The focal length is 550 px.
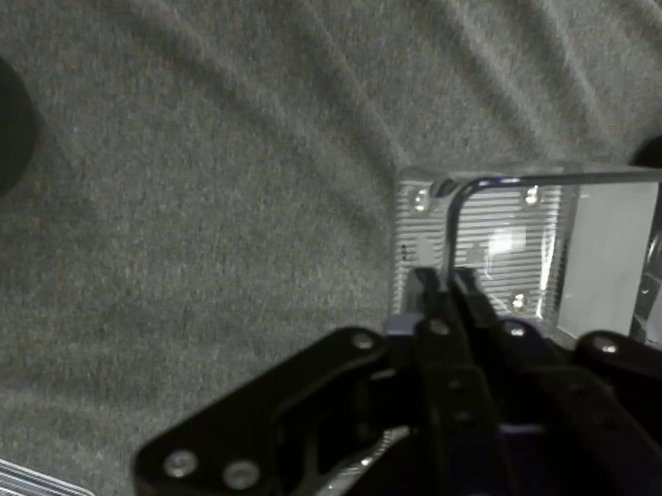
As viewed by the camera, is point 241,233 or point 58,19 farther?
point 241,233

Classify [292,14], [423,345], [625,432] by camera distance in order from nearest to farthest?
[625,432]
[423,345]
[292,14]

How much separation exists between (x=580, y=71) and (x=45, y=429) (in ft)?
1.235

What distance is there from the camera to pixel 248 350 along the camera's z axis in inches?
12.72

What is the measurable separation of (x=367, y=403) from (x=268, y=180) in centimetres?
19.8

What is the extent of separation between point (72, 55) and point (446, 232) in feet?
0.653

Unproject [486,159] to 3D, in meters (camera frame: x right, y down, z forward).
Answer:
(0.097, -0.055, 0.339)

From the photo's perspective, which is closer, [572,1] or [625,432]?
[625,432]

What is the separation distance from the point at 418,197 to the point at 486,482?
11.2 cm

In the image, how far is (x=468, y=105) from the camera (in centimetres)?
32.5

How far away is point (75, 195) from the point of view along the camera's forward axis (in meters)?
0.274

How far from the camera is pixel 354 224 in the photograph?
32.3 cm

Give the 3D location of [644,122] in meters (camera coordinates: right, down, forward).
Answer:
(0.214, -0.086, 0.367)

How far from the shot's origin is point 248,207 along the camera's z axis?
302 millimetres

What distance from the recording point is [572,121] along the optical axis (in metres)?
0.350

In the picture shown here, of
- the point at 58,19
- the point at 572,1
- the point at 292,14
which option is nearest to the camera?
the point at 58,19

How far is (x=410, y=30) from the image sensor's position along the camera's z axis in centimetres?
30.3

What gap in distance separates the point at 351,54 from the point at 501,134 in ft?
0.355

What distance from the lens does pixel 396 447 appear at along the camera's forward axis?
0.302ft

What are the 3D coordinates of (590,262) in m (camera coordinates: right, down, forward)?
(0.090, 0.005, 0.187)

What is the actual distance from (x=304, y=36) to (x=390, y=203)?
10.5 centimetres

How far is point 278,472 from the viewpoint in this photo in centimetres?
8.9
